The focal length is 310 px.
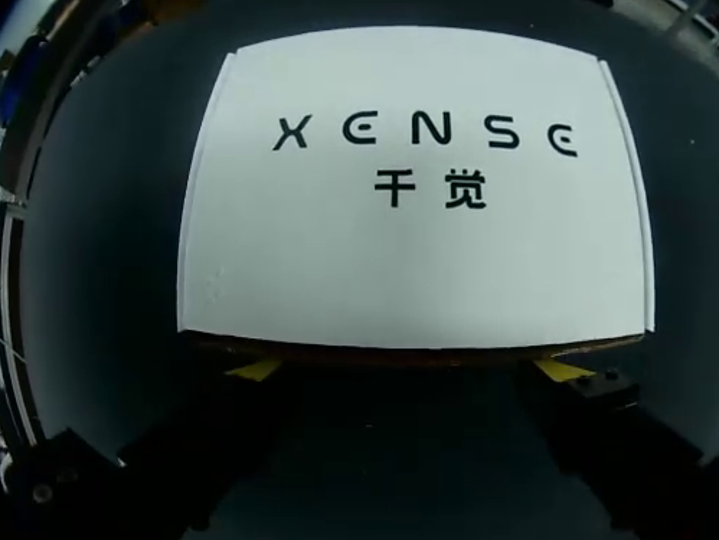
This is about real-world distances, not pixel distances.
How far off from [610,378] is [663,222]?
0.15 metres

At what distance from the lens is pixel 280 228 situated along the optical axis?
9.3 cm

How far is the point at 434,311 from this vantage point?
0.08 meters

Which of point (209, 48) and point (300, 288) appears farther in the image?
point (209, 48)

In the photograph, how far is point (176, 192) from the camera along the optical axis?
6.71 inches

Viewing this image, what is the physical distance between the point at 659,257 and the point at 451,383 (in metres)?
0.15

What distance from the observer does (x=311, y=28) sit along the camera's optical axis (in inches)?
6.54

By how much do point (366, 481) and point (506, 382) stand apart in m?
0.10

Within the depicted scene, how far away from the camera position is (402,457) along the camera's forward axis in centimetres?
13.9

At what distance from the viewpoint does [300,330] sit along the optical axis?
0.09 meters

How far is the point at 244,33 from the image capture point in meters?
0.18

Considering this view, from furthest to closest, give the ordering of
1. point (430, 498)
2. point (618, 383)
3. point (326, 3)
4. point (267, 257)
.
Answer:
point (326, 3) > point (430, 498) > point (267, 257) > point (618, 383)

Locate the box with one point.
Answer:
[409, 257]

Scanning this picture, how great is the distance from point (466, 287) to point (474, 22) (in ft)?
0.63

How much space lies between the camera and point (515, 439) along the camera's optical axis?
0.13 meters

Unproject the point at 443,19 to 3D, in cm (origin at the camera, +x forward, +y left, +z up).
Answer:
(15.0, -5.0, 17.3)

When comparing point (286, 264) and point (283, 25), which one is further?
point (283, 25)

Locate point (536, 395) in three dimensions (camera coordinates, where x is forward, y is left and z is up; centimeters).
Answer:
(8.6, -6.0, -4.5)
